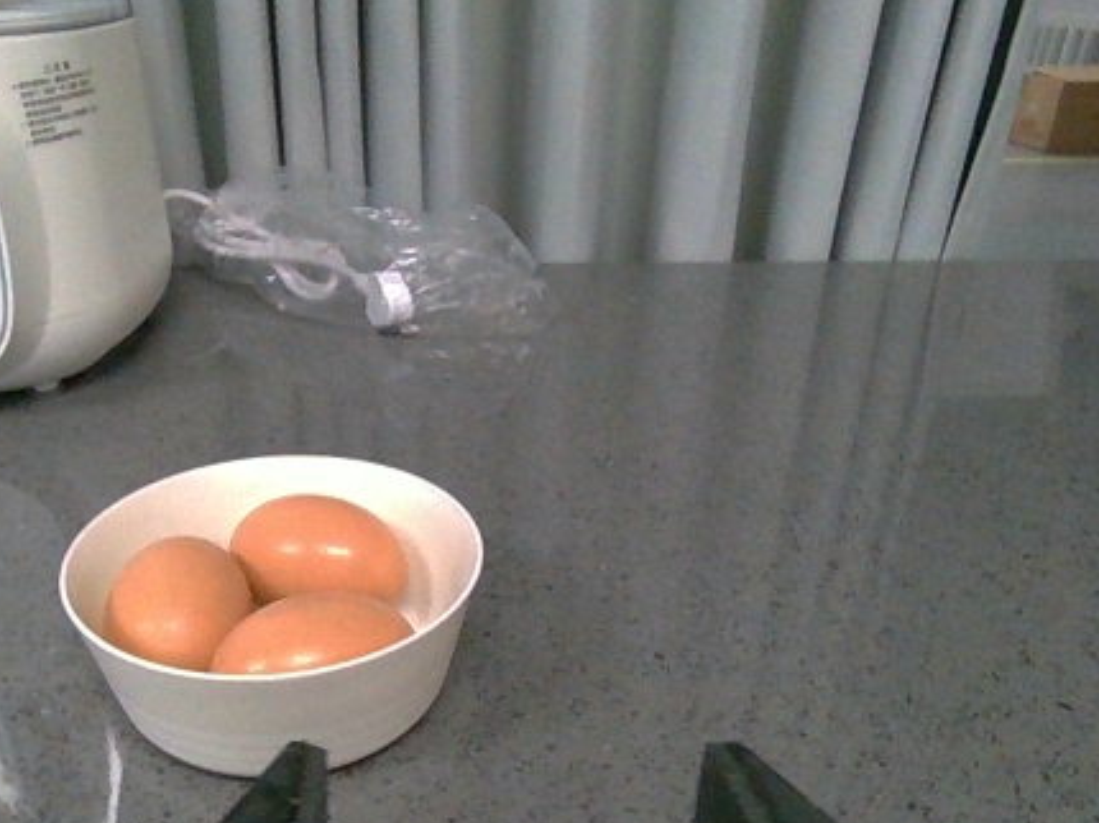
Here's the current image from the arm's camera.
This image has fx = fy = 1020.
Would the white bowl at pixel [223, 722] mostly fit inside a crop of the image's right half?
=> no
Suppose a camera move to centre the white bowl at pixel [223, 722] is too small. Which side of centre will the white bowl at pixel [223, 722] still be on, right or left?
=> left
